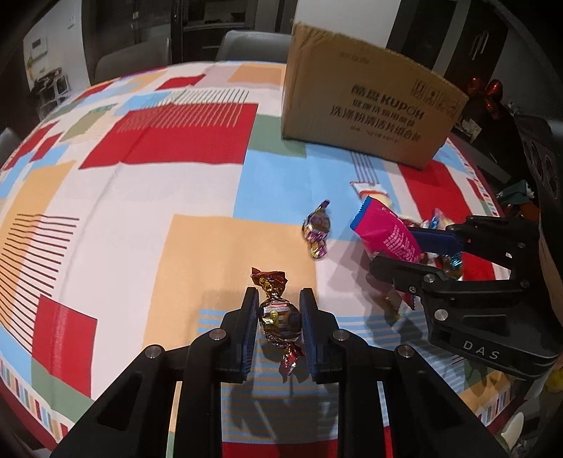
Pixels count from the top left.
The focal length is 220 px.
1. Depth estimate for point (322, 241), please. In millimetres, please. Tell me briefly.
Point (322, 241) sits about 174 millimetres away.
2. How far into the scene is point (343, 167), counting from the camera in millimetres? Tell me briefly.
Looks like 246 millimetres.
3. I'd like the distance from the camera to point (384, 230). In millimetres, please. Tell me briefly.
125 millimetres.
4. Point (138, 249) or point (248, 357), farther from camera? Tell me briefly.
That would be point (138, 249).
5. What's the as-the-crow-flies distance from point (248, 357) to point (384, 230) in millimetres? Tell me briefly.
Approximately 106 millimetres.
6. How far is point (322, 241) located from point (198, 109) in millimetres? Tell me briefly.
My estimate is 295 millimetres.
